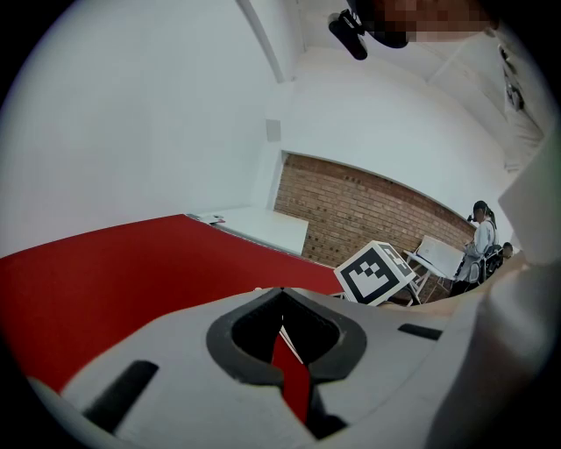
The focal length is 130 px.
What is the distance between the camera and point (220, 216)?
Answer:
76.8 cm.
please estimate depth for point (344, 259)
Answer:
150.2 cm.
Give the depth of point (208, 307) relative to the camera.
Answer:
6.5 cm.
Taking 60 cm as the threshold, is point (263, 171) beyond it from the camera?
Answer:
Yes.
